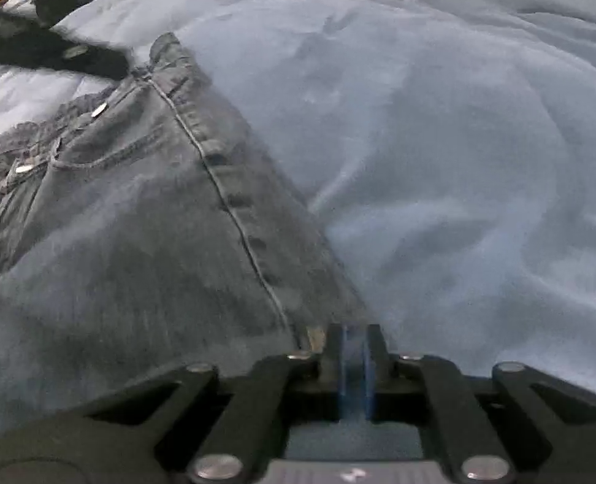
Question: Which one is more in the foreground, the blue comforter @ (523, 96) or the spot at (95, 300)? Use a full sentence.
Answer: Of the blue comforter @ (523, 96) and the spot at (95, 300), the one in front from the camera's view is the spot at (95, 300).

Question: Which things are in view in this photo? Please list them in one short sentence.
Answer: A grey denim garment, a pale blue bed covering, a black gripper and a dark object at the upper left are in view.

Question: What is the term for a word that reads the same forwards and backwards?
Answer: A palindrome

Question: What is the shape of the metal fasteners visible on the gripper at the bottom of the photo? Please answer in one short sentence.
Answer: The metal fasteners are round.

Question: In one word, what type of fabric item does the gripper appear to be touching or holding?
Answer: Denim

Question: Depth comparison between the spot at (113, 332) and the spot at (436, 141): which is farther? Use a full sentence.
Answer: For the spot at (113, 332) versus the spot at (436, 141), the deeper object is the spot at (436, 141).

